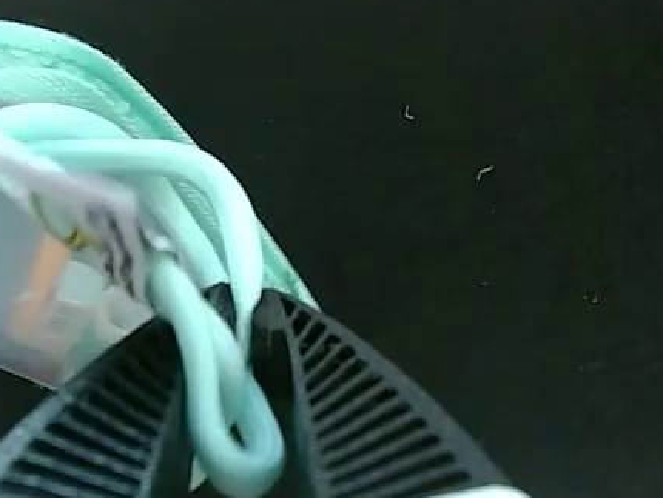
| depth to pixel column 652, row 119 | 324 millimeters. |
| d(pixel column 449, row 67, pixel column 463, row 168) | 60 millimeters. |
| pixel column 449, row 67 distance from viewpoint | 360 millimeters. |
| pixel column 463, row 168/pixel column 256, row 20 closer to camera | Pixel column 463, row 168. |
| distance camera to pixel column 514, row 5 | 364 millimeters. |
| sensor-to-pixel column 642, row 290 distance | 298 millimeters. |
